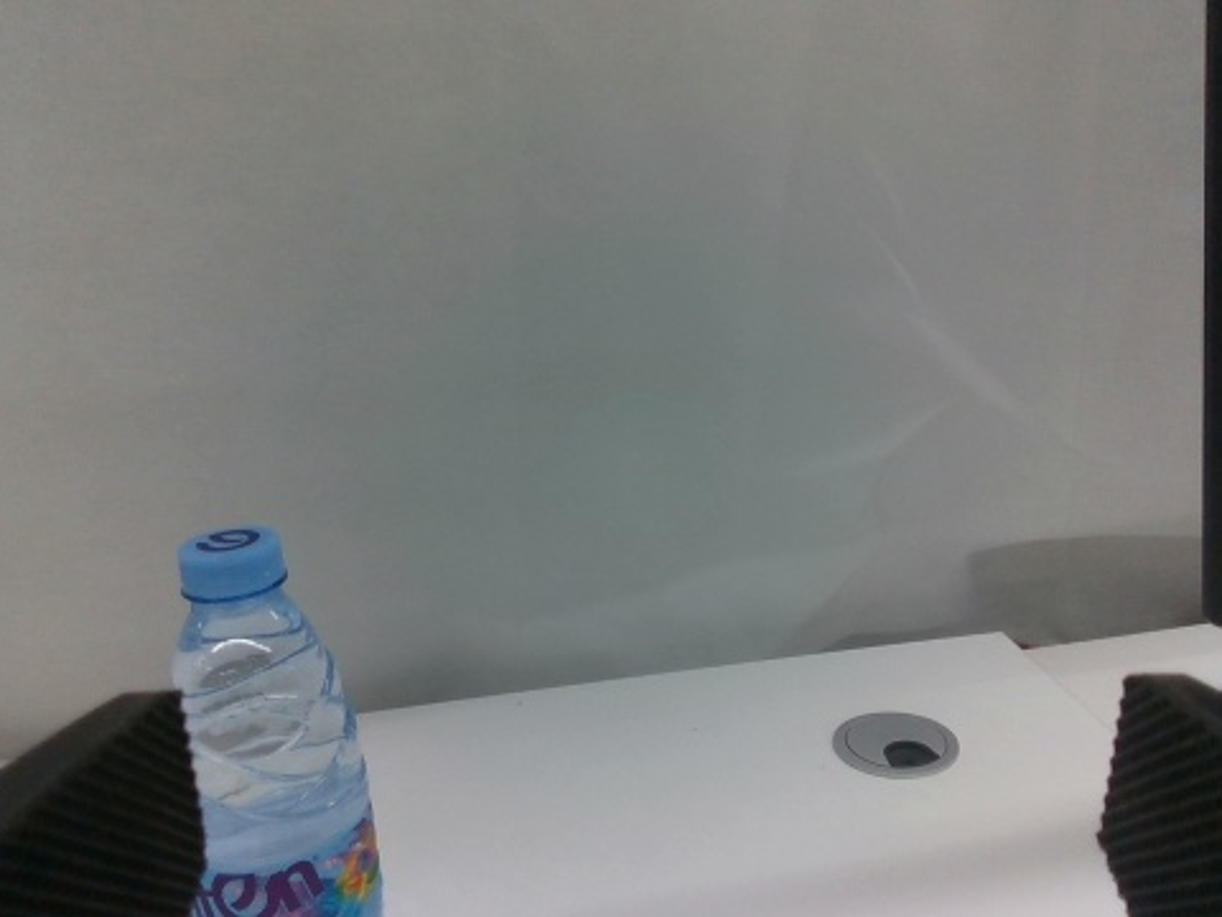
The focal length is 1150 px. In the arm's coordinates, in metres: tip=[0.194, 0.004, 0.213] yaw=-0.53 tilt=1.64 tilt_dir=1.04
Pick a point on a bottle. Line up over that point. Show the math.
Bottle: at (278, 765)
Where the gripper would land: below the picture
Error right in the picture ≈ -0.109 m
Error up in the picture ≈ 0.203 m
Picture right, in the arm's axes = (cos(yaw), sin(yaw)) = (cos(-0.53), sin(-0.53)) = (0.863, -0.506)
Picture up, in the arm's axes = (-sin(yaw), cos(yaw)) = (0.506, 0.863)
Move = error right × picture right + error up × picture up = -0.109 × (0.863, -0.506) + 0.203 × (0.506, 0.863) = (0.009, 0.230) m
Goal = tip + move = (0.194, 0.004) + (0.009, 0.230) = (0.203, 0.234) m
Length of the move = √(0.009² + 0.230²) = 0.230 m
Lined up before the move (within 0.02 m)? 0.230 ≥ 0.02, so no
